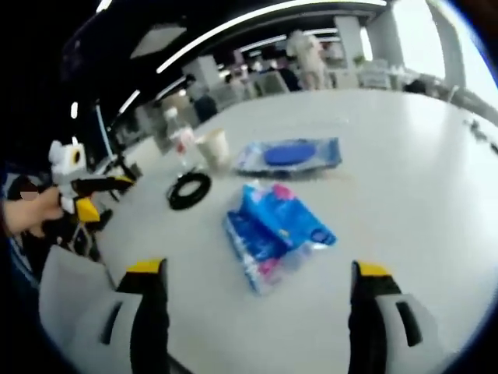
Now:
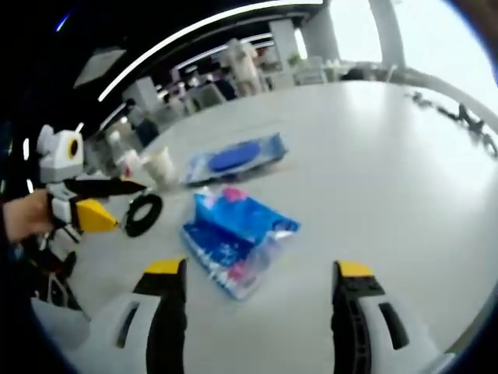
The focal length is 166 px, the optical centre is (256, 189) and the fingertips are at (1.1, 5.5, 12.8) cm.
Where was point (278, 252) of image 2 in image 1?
[310, 260]
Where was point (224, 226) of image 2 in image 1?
[266, 223]
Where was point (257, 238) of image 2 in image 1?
[294, 243]
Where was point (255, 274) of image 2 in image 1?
[282, 275]
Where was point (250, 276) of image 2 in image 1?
[277, 276]
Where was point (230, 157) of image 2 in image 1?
[285, 154]
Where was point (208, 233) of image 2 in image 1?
[250, 225]
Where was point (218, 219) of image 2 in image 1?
[262, 215]
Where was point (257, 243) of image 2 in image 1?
[293, 247]
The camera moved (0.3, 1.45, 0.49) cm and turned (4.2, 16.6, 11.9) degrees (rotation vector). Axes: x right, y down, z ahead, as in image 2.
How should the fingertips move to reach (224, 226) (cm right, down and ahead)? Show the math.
Match in image 1: (266, 223)
Lens distortion: small
Corrected for the turn = (266, 223) rotated by (-4.2, -16.6, -11.9) degrees = (226, 239)
Disparity in y = 239 - 226 = 13 px
Pixels from centre = 239 - 189 = 50 px
Depth = (focal length × move down - pixels from centre × move ahead) / disparity = (166 × 1.45 - 50 × 0.49) / 13 = (240.7 - 24.5) / 13 = 216.2 / 13 = 16.6 cm
Right of the camera = (x - centre x) × depth / focal length = (224 - 256) × 16.6 / 166 = -3.2 cm
Down from the camera = (y - centre y) × depth / focal length = (226 - 189) × 16.6 / 166 = 3.7 cm
From the fingertips = (right, down, depth) - fingertips = (-3.2, 3.7, 16.6) - (1.1, 5.5, 12.8) = (-4.3, -1.8, 3.8) cm
Would closing now pinch that exact spot? no
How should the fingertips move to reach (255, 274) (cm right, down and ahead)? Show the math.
Match in image 1: (282, 275)
Lens distortion: small
Corrected for the turn = (282, 275) rotated by (-4.2, -16.6, -11.9) degrees = (253, 287)
Disparity in y = 287 - 274 = 13 px
Pixels from centre = 287 - 189 = 98 px
Depth = (focal length × move down - pixels from centre × move ahead) / disparity = (166 × 1.45 - 98 × 0.49) / 13 = (240.7 - 48.02) / 13 = 192.68 / 13 = 14.8 cm
Right of the camera ≈ -0.1 cm
Down from the camera ≈ 8.4 cm
From the fingertips = (right, down, depth) - fingertips = (-0.1, 8.4, 14.8) - (1.1, 5.5, 12.8) = (-1.2, 2.9, 2.0) cm
Would closing now pinch that exact spot? no
